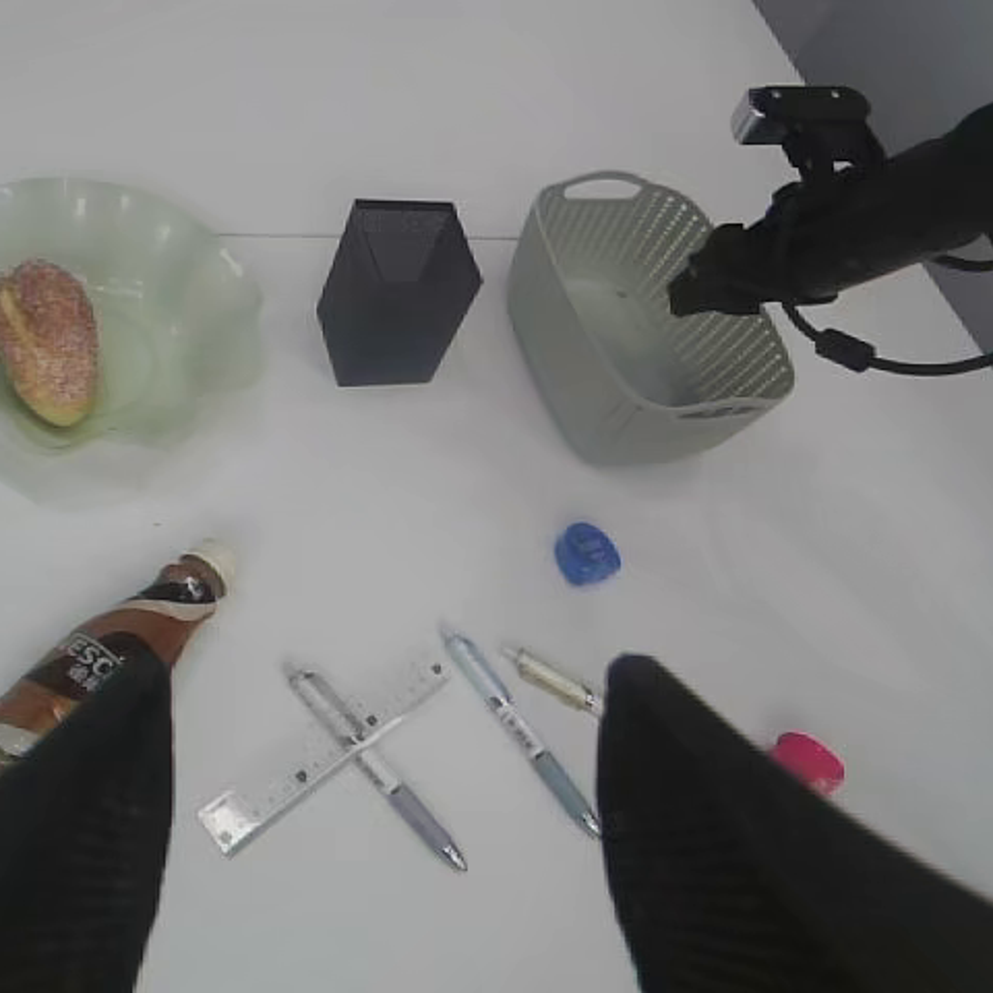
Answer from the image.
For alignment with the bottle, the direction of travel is left.
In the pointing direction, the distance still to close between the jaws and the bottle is 36.4 centimeters.
